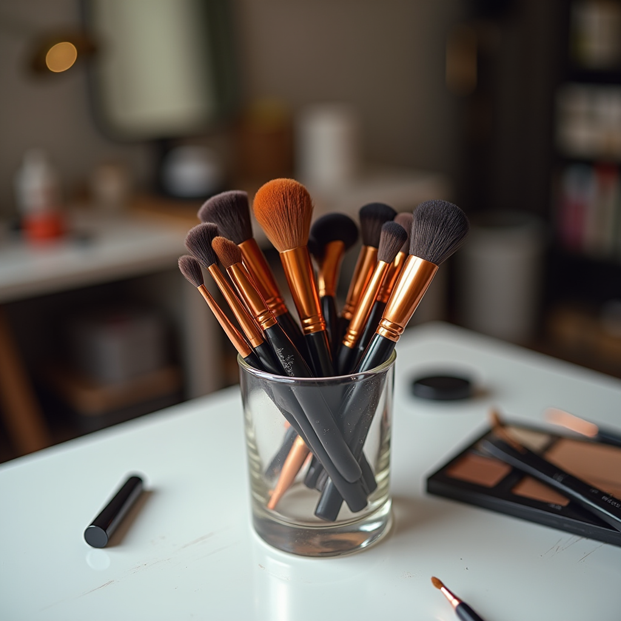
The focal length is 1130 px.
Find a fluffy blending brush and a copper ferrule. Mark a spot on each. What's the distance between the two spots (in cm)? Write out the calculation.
Fluffy blending brush: at (288, 361), depth ≈ 58.2 cm
Copper ferrule: at (365, 305), depth ≈ 60.3 cm
Difference in the image plane ≈ 5.0 cm
Depth difference = 60.3 - 58.2 = 2.1 cm
Distance = √(difference in the image plane² + depth difference²) = √(5.0² + 2.1²) = 5.4 cm
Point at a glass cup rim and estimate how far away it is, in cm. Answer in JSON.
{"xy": [315, 380], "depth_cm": 56.6}
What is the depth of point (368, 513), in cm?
60.9
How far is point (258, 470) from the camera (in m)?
0.61
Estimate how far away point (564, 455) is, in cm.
70.4
